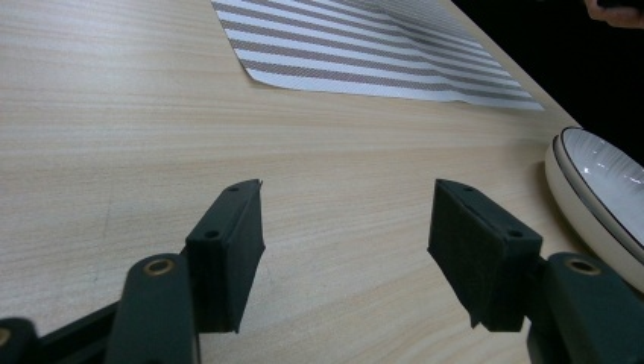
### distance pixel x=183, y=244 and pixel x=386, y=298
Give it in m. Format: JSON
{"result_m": 0.094}

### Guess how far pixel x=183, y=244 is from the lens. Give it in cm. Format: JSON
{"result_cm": 12.8}

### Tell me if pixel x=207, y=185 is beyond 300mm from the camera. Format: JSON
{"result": false}

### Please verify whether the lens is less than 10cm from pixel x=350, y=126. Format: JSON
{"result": false}

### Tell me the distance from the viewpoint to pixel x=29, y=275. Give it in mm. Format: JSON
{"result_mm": 101}

